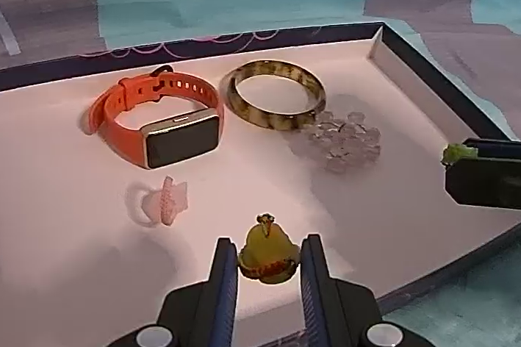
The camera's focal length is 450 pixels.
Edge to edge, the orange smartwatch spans 70 millimeters.
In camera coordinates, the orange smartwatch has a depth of 218 millimeters.
